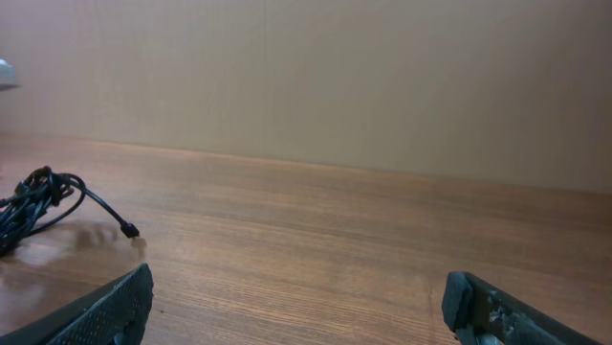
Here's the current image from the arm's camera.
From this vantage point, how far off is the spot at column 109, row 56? Looks like 0.646 meters.
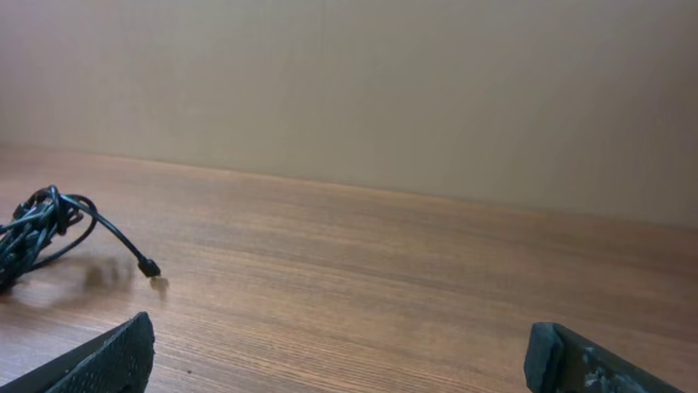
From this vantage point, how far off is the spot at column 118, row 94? Looks like 0.702 meters.
